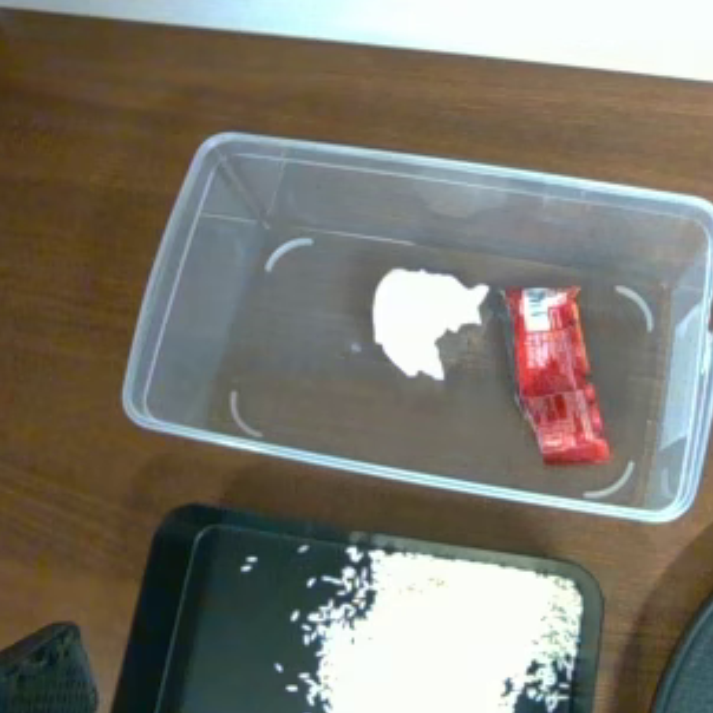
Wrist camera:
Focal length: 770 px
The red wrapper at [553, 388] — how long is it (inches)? around 4.6 inches
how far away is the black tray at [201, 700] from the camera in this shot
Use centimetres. around 47.0 centimetres
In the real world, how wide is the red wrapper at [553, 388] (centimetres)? around 4.8 centimetres
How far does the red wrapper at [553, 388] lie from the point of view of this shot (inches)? around 19.6 inches
